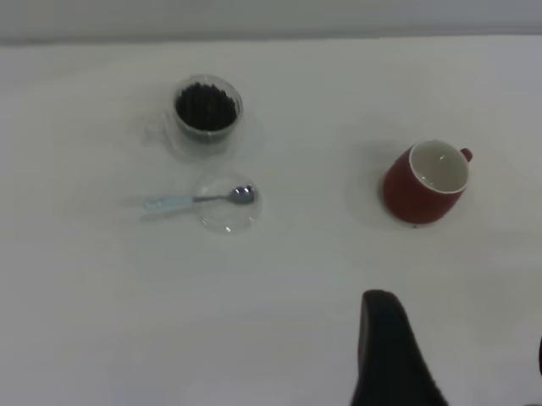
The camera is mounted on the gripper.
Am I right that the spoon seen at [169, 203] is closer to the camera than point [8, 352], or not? no
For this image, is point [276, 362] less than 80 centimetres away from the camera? yes
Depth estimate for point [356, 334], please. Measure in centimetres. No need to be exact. 60 centimetres
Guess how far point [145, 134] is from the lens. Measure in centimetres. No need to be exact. 67 centimetres
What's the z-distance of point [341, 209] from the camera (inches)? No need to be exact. 26 inches
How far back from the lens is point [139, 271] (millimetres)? 587 millimetres
